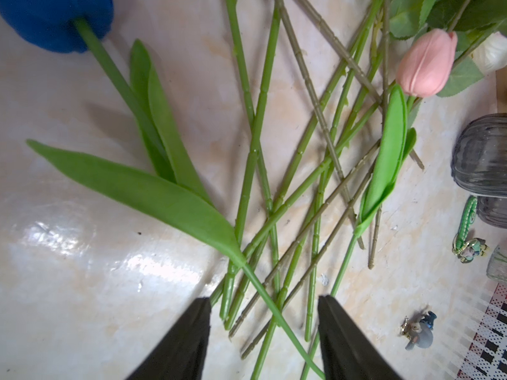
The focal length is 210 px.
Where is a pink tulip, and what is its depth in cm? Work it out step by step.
Position in the image: (425, 66)
Opposite edges: (404, 55), (451, 69)
Span in pixels = sqrt((451 - 404)^2 + (69 - 55)^2) = 49 px
Physical span: about 3.6 cm
Distance from the camera = focal length * physical span / span in pixels = 210 * 3.6 / 49 = 15.4 cm
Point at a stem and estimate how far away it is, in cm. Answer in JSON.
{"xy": [292, 296], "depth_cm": 18.5}
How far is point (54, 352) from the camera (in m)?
0.12
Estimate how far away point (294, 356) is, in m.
0.22
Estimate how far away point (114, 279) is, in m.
0.12
